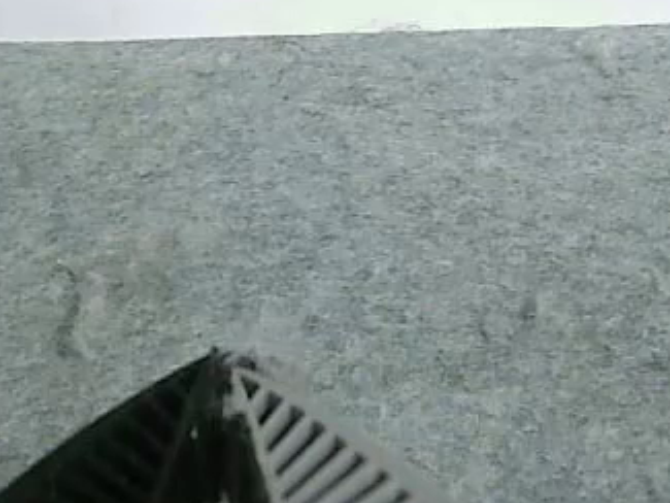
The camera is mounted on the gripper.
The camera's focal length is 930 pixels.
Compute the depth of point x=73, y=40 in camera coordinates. About 17.9 inches.
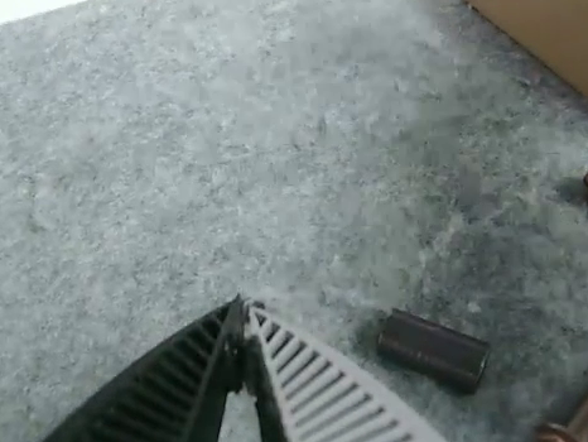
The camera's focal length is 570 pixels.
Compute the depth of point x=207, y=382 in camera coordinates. About 4.0 inches.
